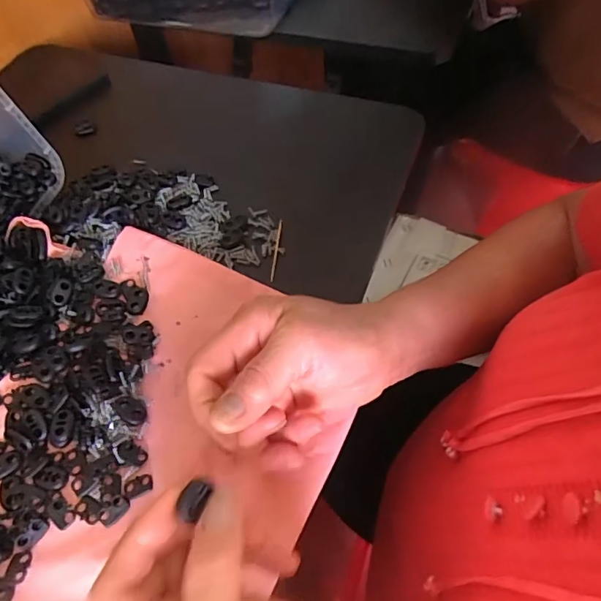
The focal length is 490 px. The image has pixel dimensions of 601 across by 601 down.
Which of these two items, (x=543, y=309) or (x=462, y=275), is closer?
(x=543, y=309)

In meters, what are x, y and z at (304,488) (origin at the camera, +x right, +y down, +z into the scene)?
(0.002, 0.115, 0.299)

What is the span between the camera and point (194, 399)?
0.260 metres

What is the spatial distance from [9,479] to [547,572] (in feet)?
1.010

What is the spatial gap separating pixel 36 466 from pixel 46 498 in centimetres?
2.2

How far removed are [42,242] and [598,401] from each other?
1.339 feet

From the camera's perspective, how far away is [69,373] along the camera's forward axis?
34.1 cm

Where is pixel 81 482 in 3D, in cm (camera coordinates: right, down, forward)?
(-13.9, 11.5, 30.7)

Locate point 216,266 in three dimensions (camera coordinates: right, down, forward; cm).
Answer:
(-6.8, -2.7, 39.2)

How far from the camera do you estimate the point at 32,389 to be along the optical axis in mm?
335

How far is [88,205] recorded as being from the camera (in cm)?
42.8

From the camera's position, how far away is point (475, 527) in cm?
24.6

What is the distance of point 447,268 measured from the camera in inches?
14.06

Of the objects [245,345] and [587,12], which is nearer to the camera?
[245,345]

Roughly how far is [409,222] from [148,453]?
0.590 metres

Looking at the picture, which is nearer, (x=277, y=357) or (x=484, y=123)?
(x=277, y=357)

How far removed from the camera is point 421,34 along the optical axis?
0.825 metres

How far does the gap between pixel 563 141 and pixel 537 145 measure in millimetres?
37

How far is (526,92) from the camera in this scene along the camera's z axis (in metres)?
0.691

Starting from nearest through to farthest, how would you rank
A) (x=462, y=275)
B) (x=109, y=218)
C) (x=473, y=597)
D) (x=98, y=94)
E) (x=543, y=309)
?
(x=473, y=597), (x=543, y=309), (x=462, y=275), (x=109, y=218), (x=98, y=94)

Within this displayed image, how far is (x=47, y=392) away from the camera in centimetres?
33.4

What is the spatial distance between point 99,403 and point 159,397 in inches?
1.54

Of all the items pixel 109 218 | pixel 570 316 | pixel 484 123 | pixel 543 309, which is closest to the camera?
pixel 570 316
